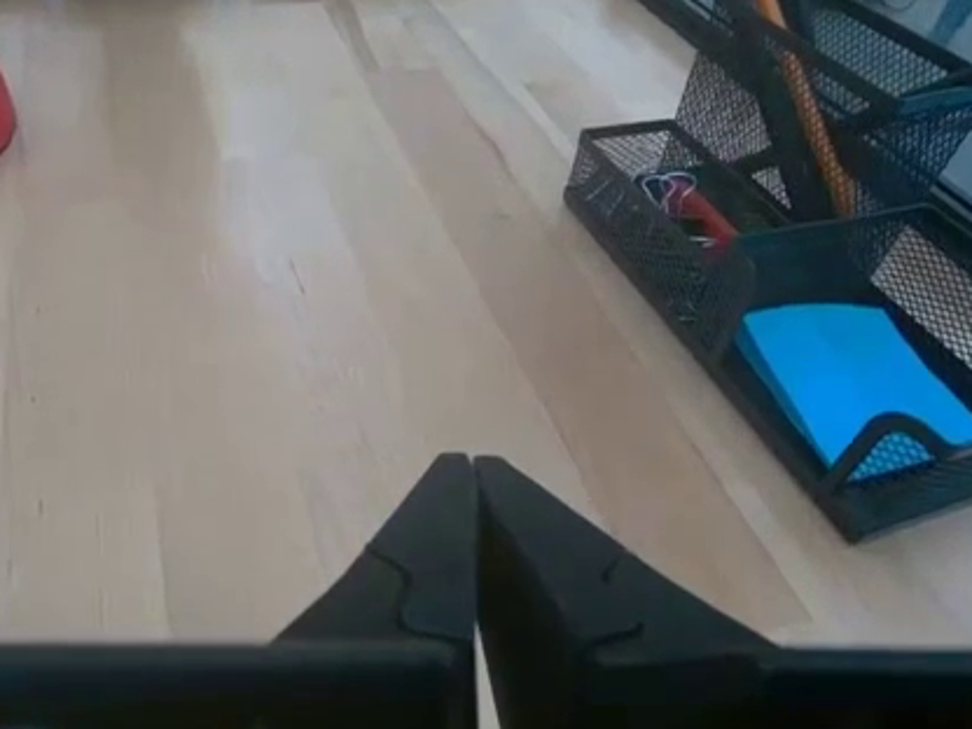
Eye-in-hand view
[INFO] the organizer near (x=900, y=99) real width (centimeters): 10.5
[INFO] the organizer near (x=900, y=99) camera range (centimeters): 26.7
